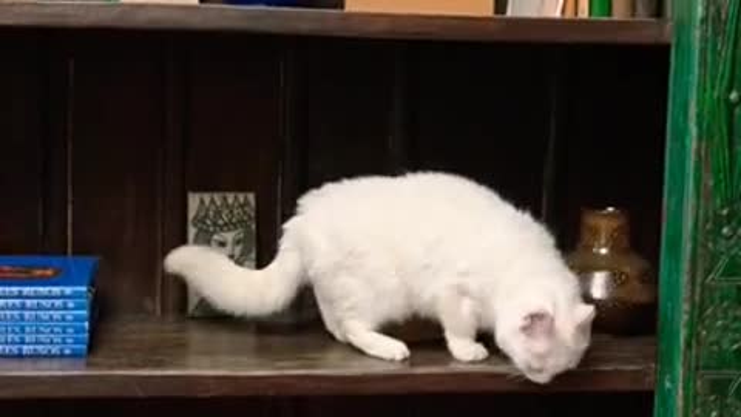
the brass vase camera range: 8.5 ft
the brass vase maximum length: 0.6 ft
